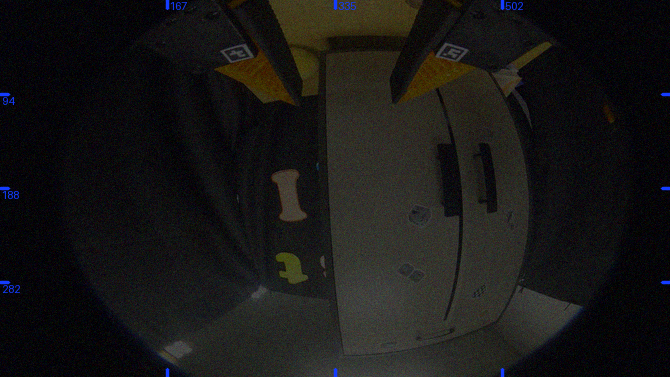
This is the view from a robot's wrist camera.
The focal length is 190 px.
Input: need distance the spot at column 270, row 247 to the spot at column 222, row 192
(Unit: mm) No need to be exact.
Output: 495 millimetres
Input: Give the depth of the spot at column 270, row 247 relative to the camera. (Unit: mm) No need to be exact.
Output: 1113 millimetres
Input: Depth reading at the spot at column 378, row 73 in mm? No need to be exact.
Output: 345 millimetres
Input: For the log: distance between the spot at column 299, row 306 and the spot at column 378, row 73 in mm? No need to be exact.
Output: 1628 millimetres
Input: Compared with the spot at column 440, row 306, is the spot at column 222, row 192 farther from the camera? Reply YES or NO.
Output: YES
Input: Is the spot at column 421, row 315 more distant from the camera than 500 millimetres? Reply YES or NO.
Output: NO
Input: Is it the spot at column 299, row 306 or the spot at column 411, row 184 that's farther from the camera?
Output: the spot at column 299, row 306
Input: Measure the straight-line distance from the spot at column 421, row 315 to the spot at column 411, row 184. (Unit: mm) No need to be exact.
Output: 322 millimetres
